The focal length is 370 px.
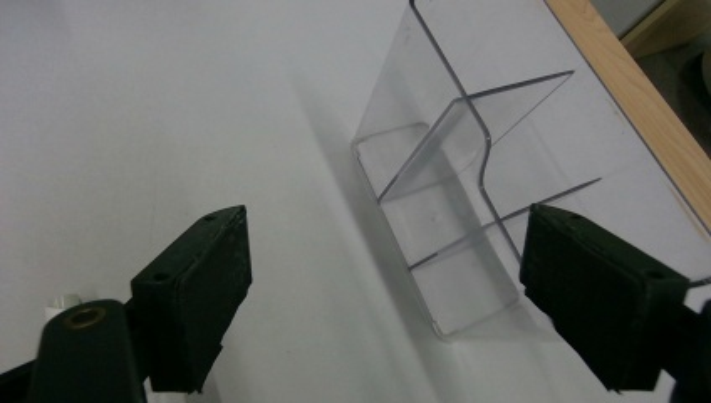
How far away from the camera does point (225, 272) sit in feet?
0.272

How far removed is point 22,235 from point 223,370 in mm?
108

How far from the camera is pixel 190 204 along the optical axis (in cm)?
18.3

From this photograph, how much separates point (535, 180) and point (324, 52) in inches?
6.42

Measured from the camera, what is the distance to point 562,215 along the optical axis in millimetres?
89

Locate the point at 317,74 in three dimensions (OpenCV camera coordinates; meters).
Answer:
(-0.023, -0.081, 0.232)

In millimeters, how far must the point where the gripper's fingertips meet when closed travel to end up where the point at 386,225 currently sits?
93

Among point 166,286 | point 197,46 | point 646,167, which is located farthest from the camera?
point 646,167

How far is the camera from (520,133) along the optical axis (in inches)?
9.91

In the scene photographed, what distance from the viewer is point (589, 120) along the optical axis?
27.2 cm

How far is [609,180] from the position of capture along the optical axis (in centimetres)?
25.5

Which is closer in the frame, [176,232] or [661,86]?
[176,232]

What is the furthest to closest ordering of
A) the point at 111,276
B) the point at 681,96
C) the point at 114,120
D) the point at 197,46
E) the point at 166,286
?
the point at 681,96, the point at 197,46, the point at 114,120, the point at 111,276, the point at 166,286

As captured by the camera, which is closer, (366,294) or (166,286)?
(166,286)

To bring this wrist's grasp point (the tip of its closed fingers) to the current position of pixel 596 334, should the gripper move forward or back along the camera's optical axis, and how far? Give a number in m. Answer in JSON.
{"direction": "back", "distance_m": 0.037}

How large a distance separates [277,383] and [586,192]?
8.94 inches

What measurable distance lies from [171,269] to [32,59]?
0.206m

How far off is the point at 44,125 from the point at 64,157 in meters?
0.021

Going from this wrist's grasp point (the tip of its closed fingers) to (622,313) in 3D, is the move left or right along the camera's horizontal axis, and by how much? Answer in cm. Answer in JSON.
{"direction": "right", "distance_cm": 4.2}

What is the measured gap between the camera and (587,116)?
273 millimetres

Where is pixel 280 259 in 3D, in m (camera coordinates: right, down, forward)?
(-0.037, 0.029, 0.184)

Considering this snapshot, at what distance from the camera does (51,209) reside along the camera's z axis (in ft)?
0.550

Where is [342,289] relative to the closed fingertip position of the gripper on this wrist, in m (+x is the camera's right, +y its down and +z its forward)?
(-0.015, 0.036, 0.073)

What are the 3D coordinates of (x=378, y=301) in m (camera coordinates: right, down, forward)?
(0.012, 0.051, 0.188)

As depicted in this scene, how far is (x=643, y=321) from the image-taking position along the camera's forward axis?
0.066 metres

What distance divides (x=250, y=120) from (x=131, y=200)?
7.5 centimetres

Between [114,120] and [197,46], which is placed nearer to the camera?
[114,120]
